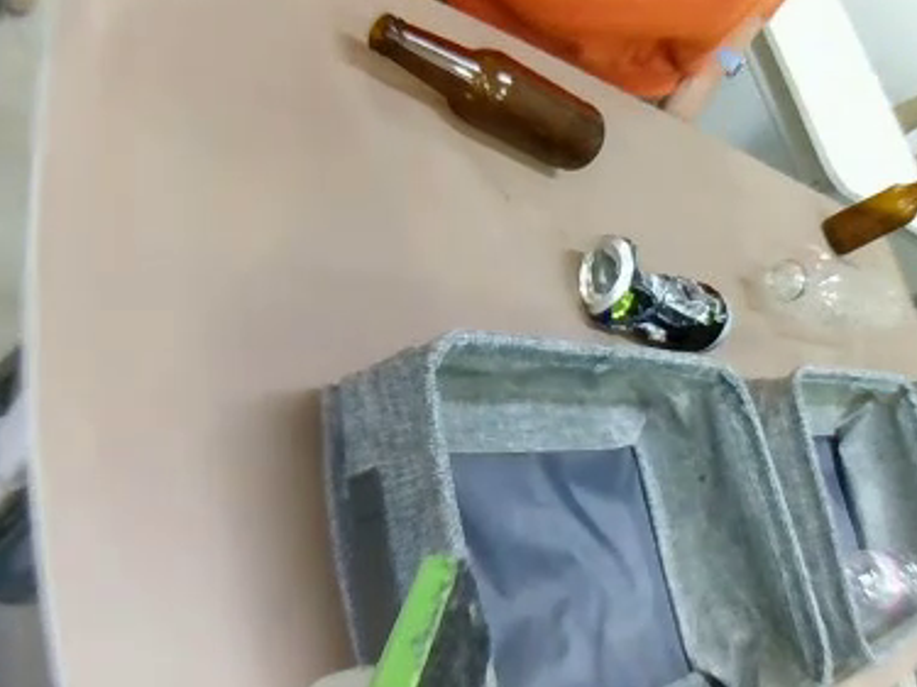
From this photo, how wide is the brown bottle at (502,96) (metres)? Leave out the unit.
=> 0.053
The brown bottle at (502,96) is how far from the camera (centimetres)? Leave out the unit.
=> 57.9
